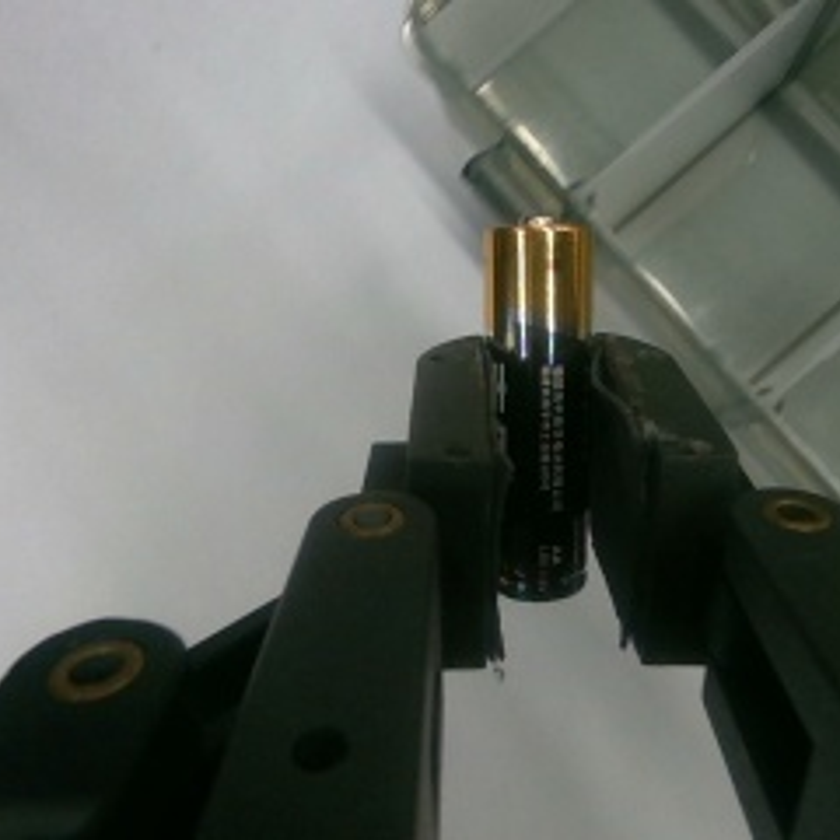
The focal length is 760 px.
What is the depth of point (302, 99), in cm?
18.5
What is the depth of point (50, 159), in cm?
19.1
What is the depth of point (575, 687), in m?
0.17
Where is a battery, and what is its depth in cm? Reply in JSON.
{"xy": [537, 302], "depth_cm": 9.6}
